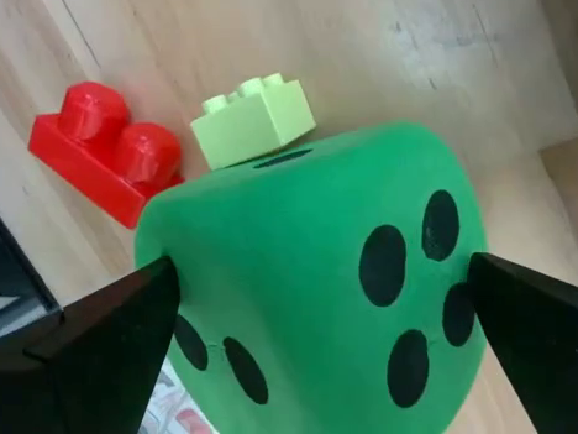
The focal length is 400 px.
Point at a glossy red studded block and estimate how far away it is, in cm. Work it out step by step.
Location: (108, 151)
Edge pixels: (76, 189), (131, 121)
Span in the image = √((131 - 76)² + (189 - 121)²) = 87 px
True span ≈ 3.6 cm
Distance = focal length × true span / span in the image = 400 × 3.6 / 87 = 16.6 cm
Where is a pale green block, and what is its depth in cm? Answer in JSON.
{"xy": [256, 113], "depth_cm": 12.0}
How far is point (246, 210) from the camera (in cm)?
7.7
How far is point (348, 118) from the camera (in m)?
0.135
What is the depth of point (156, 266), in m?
0.095
